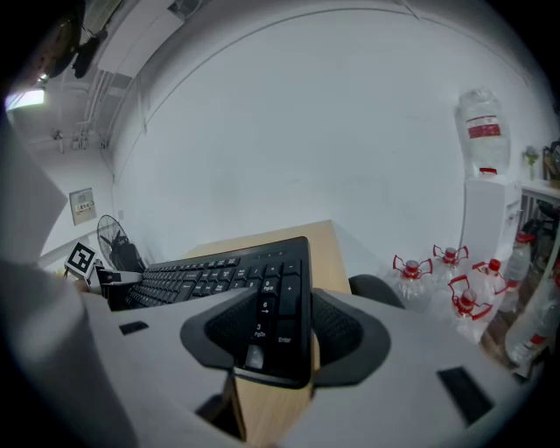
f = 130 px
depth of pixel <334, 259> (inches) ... 13
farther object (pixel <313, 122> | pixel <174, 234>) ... pixel <174, 234>
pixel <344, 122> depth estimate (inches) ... 18
